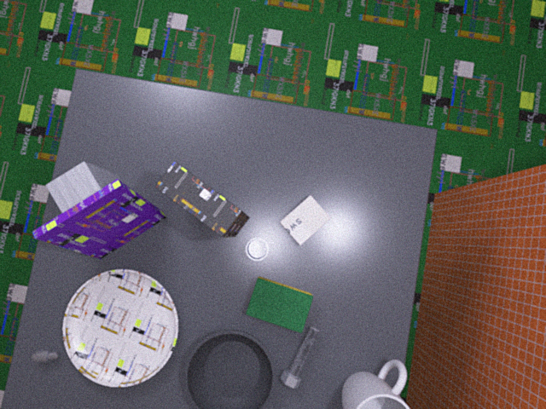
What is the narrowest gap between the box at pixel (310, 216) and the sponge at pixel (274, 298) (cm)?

6.5 centimetres

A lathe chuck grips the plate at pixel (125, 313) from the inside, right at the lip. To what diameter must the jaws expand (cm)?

16.5 centimetres

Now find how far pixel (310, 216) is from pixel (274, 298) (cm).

13.4 centimetres

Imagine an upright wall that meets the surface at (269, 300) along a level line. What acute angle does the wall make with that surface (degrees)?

90 deg

